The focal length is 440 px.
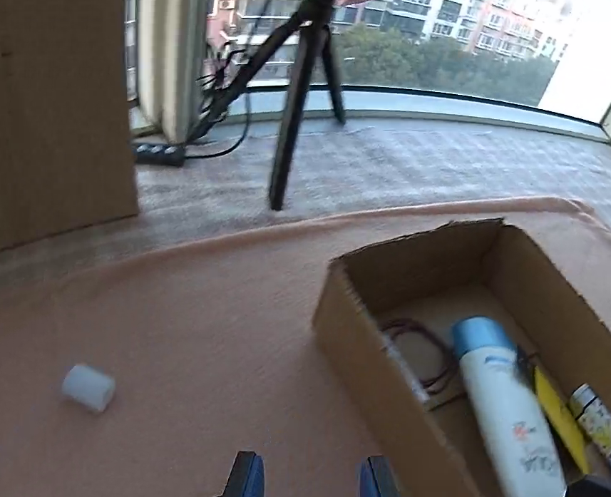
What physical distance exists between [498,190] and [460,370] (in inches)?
11.36

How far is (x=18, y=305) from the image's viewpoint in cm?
25.8

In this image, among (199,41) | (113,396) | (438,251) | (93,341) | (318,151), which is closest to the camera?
(113,396)

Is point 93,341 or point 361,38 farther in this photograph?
point 361,38

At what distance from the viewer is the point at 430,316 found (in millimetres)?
303

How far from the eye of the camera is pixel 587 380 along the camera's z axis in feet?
0.86

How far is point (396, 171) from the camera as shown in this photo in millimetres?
456

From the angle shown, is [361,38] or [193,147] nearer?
[193,147]

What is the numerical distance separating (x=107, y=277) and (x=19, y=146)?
0.394 feet

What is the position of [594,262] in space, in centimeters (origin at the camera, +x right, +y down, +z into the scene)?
(32.6, -0.2, 42.2)

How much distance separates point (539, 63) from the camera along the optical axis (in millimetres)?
635

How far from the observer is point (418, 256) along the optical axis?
0.28 m

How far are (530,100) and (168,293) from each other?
2.317 feet

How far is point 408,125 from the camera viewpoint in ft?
1.81

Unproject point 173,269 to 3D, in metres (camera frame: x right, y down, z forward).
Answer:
(-0.093, 0.013, 0.301)

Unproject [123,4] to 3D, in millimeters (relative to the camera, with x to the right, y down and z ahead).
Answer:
(-119, -172, 247)

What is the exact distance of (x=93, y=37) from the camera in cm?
25.0

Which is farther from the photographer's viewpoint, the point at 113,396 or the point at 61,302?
the point at 61,302

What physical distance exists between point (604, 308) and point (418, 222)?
0.21 metres

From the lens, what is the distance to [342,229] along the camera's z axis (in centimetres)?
36.1

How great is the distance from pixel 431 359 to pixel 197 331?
0.505ft

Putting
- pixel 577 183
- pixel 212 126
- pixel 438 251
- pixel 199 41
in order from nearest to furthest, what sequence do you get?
pixel 438 251 < pixel 199 41 < pixel 212 126 < pixel 577 183

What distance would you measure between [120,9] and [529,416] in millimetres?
355
